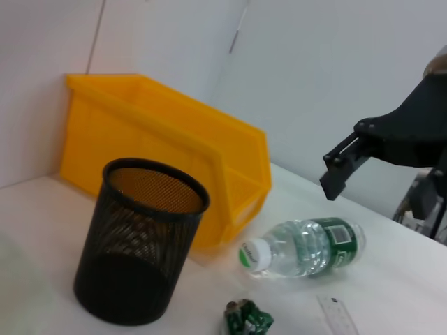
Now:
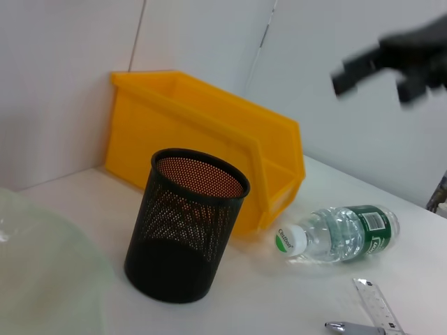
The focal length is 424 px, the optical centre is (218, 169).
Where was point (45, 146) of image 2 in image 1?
out of view
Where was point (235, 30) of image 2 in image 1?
[203, 35]
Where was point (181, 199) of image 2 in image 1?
[136, 215]
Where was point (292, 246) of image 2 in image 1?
[256, 261]
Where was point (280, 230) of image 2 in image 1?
[244, 244]
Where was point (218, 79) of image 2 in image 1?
[186, 85]
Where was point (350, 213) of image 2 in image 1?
[316, 226]
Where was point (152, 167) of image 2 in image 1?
[104, 179]
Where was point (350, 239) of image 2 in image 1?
[316, 252]
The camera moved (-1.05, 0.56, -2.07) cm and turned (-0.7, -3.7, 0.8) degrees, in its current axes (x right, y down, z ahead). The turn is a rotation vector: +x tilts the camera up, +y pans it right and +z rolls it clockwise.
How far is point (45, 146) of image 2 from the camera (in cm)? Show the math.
Match in image 1: out of view, so can't triangulate
Depth ~ 42.6 cm
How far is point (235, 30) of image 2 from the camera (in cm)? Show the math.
Match in image 1: (203, 35)
Lens distortion: small
Without the rotation = (203, 35) rotated by (0.7, 3.7, -0.8) degrees = (228, 29)
Parallax in x = 228 - 235 = -7 px, too small to triangulate
Depth ~ 70.0 cm
